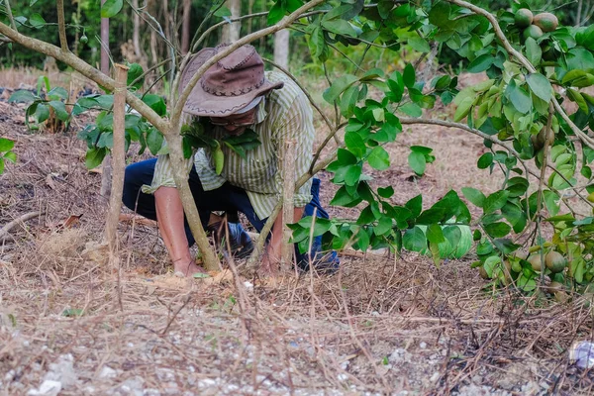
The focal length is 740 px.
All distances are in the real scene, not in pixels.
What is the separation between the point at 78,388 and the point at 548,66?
1.93 metres

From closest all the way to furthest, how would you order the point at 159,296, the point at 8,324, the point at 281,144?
the point at 8,324, the point at 159,296, the point at 281,144

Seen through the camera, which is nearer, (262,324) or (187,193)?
(262,324)

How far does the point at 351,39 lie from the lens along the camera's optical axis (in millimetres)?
2977

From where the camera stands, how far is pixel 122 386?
195cm

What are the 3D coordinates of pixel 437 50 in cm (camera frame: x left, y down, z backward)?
(-73, -76, -384)

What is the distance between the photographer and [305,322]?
8.32 ft

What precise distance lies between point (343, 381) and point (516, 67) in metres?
1.17

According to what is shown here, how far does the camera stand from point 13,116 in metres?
5.64

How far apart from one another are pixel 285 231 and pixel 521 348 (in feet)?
3.29

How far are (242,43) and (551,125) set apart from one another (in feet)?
3.86

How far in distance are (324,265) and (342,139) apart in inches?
141

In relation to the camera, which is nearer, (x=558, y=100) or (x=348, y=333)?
(x=348, y=333)

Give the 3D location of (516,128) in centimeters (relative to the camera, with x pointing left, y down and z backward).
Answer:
(-72, -23, -243)

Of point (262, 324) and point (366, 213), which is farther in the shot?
point (366, 213)

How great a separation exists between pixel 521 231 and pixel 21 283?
192 cm

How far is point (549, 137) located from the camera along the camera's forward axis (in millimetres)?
2738

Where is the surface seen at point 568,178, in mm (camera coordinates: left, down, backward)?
(-1059, -75, -2887)

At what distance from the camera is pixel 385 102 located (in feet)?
8.30

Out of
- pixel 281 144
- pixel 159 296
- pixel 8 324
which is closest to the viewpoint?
pixel 8 324

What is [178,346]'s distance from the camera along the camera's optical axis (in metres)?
2.16

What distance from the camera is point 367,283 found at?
2.92 m

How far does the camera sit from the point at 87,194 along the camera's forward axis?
14.5 ft
